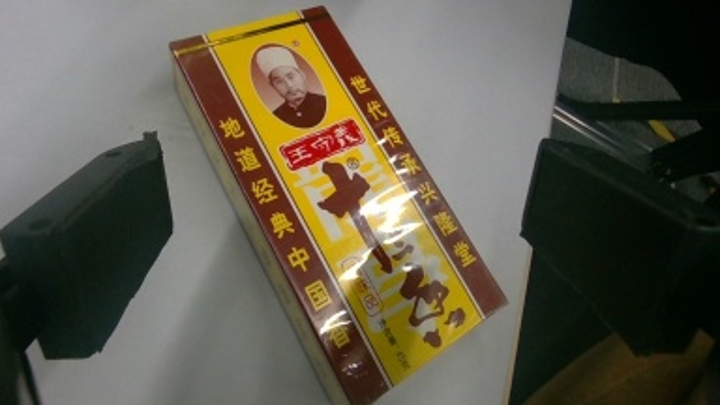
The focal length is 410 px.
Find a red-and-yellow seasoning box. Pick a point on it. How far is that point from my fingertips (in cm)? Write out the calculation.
Where the fingertips would meet: pixel (340, 162), depth ~ 10.8 cm
Red-and-yellow seasoning box: pixel (385, 284), depth ~ 11.6 cm
Ahead = object depth - fingertip depth = 11.6 - 10.8 = 0.8 cm
Right of the fingertips ~ 1.3 cm
Down from the fingertips ~ 3.4 cm
Distance = sqrt(ahead**2 + right**2 + down**2) = sqrt(0.8**2 + 1.3**2 + 3.4**2) = 3.7 cm
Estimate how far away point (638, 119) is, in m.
1.09
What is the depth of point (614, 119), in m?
1.14
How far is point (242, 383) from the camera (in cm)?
11.8
